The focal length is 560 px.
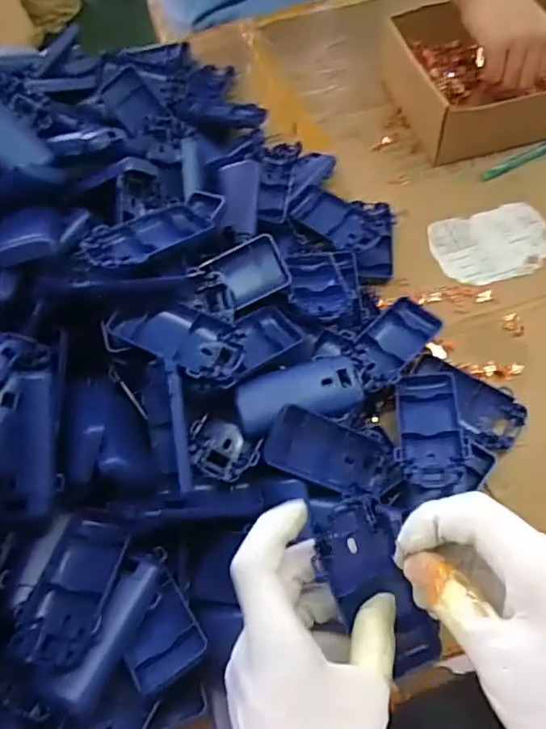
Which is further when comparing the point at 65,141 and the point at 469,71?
the point at 469,71

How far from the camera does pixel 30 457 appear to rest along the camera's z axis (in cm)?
34.1

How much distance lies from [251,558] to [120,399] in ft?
0.595

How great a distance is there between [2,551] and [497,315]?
0.434 meters

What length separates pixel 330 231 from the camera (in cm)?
52.7

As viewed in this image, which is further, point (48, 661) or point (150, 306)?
point (150, 306)

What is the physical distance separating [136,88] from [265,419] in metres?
0.339

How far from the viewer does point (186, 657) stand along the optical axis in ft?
1.104

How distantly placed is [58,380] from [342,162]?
1.241 ft

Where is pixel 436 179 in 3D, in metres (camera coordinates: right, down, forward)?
(0.171, -0.193, 0.583)

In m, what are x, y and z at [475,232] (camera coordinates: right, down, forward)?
(0.197, -0.129, 0.542)

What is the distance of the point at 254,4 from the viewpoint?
3.022 ft

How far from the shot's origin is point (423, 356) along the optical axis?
461 mm

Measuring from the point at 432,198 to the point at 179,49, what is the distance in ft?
1.156

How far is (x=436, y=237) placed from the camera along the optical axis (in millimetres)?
543

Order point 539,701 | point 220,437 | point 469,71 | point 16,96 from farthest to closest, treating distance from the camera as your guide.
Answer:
point 469,71
point 16,96
point 220,437
point 539,701

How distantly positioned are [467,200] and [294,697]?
487 millimetres

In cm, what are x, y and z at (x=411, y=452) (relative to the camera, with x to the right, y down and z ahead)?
(10.3, 6.6, 41.5)

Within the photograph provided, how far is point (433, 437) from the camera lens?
1.362ft

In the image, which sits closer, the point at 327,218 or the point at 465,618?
the point at 465,618

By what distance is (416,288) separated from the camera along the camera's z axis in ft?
1.689

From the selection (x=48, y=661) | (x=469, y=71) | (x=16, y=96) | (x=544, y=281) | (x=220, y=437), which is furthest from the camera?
(x=469, y=71)

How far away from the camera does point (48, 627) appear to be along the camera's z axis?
1.081ft
